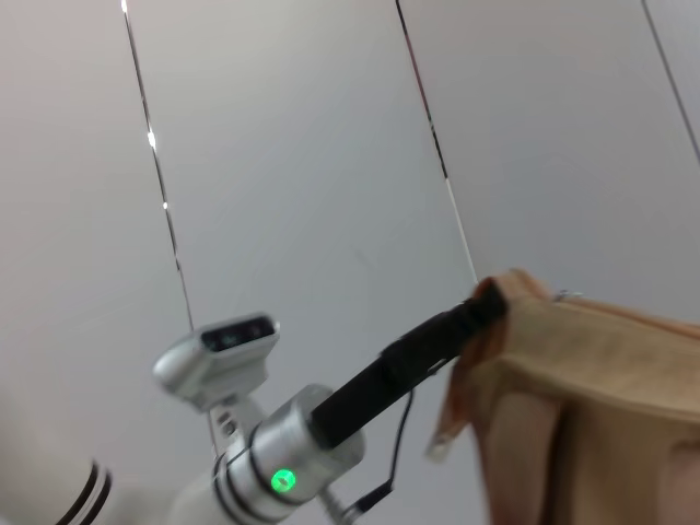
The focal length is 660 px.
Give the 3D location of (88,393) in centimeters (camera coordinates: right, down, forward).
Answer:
(-30.9, 14.8, 76.6)

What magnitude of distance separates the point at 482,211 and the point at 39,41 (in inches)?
24.40

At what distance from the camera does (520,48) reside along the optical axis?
0.80 metres

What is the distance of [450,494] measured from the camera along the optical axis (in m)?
0.86

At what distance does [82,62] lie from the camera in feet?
2.84

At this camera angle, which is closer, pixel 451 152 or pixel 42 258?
pixel 42 258

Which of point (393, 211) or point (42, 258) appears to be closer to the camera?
point (42, 258)

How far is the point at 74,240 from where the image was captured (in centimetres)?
80.6

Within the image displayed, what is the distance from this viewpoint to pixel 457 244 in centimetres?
95.7

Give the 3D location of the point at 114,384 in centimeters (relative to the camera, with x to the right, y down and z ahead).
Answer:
(-28.3, 14.0, 77.6)

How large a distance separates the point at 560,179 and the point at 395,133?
29.7 cm

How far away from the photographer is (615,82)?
2.206 feet

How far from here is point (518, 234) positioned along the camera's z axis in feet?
2.79

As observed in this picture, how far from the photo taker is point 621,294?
70.7 cm

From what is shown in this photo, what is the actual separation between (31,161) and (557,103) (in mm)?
629

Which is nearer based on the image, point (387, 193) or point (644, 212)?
point (644, 212)

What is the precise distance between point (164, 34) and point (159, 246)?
30.4cm
